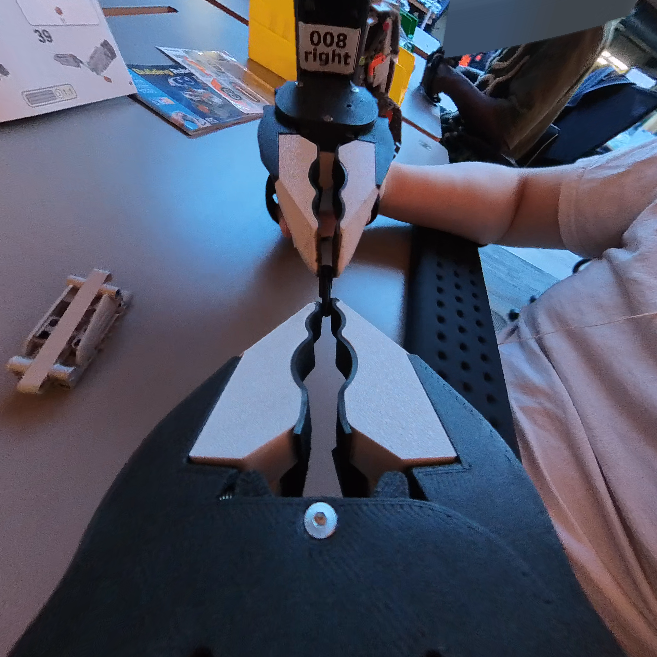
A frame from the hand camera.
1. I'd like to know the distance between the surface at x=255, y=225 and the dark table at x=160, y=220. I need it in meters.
approximately 0.079 m
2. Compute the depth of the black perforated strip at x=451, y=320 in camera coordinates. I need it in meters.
approximately 0.269 m
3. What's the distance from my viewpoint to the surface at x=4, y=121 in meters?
approximately 0.217 m
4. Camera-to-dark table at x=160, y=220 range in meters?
approximately 0.225 m
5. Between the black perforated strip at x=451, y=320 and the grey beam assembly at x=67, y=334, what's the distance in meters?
approximately 0.284 m
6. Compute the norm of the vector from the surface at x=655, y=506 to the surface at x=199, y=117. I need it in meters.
approximately 0.524 m
